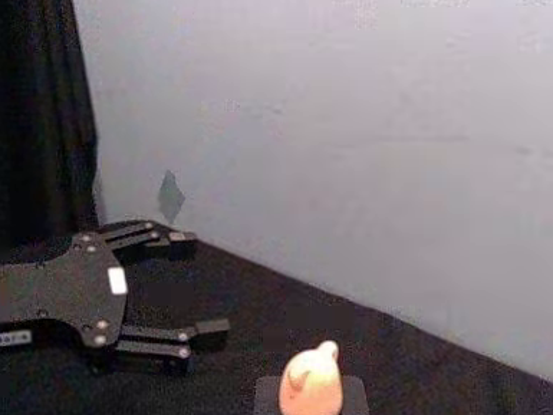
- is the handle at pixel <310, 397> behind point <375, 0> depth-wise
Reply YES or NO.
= NO.
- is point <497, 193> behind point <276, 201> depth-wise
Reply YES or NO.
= NO.
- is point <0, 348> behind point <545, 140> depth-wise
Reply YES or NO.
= NO.
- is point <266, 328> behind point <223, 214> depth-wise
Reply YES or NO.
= NO.
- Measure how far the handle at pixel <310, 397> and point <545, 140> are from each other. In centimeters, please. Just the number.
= 33.8
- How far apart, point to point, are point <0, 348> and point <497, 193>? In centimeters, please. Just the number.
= 35.8
